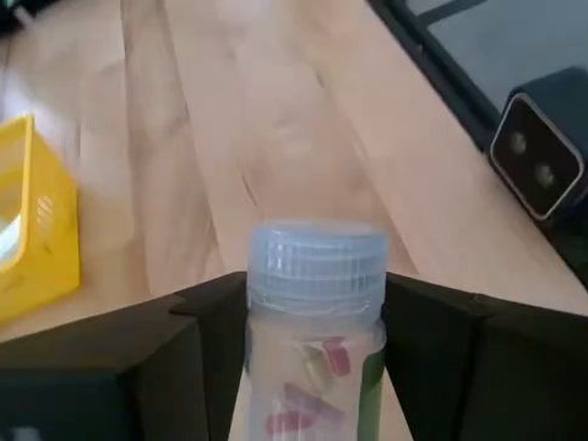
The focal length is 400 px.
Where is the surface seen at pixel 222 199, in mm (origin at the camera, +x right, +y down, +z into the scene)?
(-44, -13, 239)

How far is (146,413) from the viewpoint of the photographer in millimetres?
40

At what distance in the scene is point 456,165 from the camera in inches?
8.25

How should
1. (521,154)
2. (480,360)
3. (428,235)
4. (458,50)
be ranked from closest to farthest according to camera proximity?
(480,360) < (521,154) < (428,235) < (458,50)

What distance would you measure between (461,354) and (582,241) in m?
0.141

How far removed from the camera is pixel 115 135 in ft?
0.966

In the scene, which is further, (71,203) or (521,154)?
(71,203)

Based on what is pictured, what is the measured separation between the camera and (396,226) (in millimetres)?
202

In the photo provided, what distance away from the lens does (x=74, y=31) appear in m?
0.389

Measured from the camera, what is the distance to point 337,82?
0.259 m

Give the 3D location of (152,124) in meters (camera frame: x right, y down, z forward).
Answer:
(-0.105, -0.071, 0.289)

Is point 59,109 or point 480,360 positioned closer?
point 480,360

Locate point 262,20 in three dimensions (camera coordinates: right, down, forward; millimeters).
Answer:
(-25, -158, 312)

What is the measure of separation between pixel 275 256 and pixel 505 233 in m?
0.143

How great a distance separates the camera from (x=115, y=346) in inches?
1.80

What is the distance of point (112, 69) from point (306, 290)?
33.5cm

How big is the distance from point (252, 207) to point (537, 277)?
144 mm

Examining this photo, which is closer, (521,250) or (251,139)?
(521,250)

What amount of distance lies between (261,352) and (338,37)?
9.78 inches

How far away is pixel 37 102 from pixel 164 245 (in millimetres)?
227

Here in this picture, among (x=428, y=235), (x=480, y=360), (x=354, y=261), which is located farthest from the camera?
(x=428, y=235)

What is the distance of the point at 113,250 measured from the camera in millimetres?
243

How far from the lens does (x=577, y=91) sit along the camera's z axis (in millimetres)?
150
